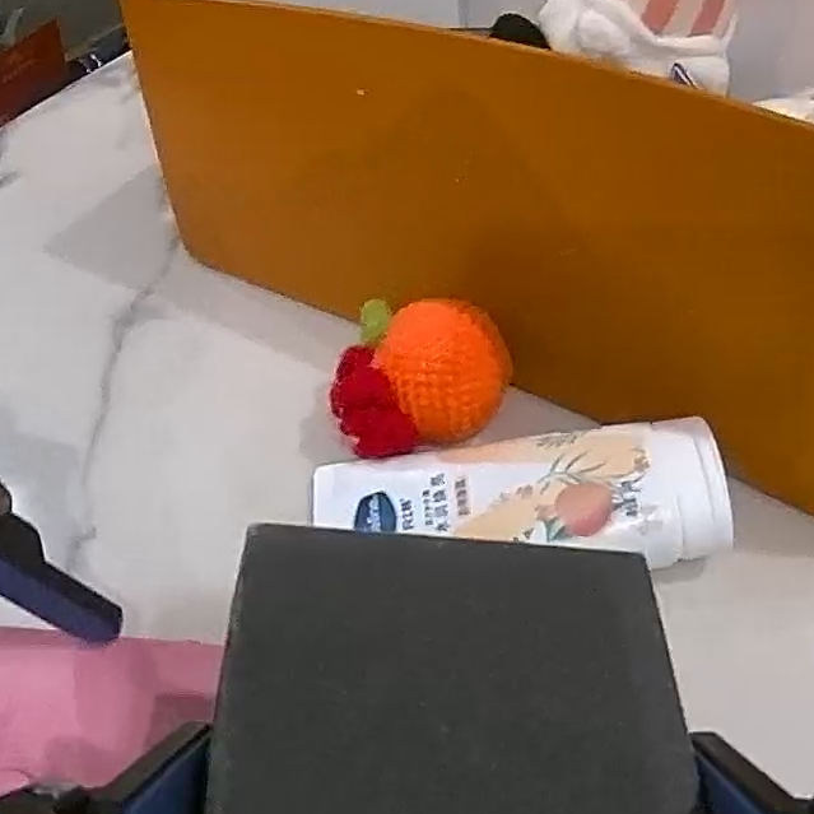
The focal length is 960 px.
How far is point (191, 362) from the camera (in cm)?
32.3
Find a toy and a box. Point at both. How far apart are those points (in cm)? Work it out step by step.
Toy: pixel (429, 370), depth ~ 26.5 cm
Box: pixel (670, 249), depth ~ 23.0 cm
Offset across the image ~ 6.7 cm
Depth offset = 26.5 - 23.0 = 3.5 cm
Total distance = sqrt(offset across the image**2 + depth offset**2) = sqrt(6.7**2 + 3.5**2) = 7.6 cm
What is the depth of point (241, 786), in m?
0.115
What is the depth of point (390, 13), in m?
0.399
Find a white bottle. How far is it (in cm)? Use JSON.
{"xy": [649, 491], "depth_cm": 24.2}
